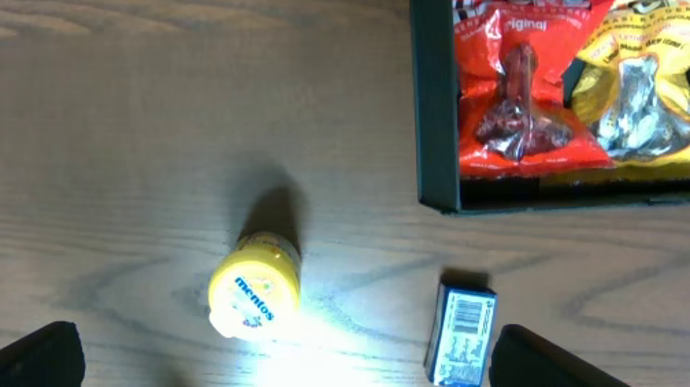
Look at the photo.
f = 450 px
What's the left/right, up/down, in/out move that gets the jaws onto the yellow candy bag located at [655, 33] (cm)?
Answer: Right: 23.4 centimeters, then up: 3.9 centimeters, then forward: 22.2 centimeters
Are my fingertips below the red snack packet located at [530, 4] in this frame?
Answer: Yes
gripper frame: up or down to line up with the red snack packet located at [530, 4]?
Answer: Up
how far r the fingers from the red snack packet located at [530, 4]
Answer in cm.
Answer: 29.3 centimeters
